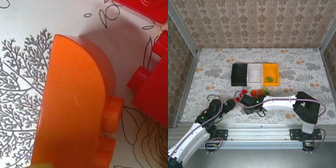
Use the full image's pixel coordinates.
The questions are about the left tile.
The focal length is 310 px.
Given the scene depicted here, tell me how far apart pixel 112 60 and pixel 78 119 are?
3.7 cm

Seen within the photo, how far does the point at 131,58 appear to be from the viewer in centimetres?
12.0

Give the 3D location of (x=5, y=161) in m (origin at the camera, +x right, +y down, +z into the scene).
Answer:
(-0.032, 0.032, 0.136)

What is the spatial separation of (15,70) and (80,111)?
4.8cm

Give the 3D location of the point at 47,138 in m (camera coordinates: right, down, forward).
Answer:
(-0.011, 0.016, 0.097)

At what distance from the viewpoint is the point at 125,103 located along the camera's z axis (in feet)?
0.403

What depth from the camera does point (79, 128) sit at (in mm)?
94

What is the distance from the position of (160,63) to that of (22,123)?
0.208 ft

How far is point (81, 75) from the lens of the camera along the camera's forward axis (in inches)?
3.63

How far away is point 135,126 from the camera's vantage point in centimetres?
12.3

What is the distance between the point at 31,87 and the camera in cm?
13.0

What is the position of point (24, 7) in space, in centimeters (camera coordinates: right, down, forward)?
(-2.4, -3.1, 12.6)

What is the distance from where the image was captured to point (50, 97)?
3.75 inches

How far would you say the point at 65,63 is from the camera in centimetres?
9.3

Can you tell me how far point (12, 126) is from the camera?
13.3 centimetres

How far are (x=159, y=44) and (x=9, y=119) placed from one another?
2.73 inches

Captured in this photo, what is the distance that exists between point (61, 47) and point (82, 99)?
1.7 cm
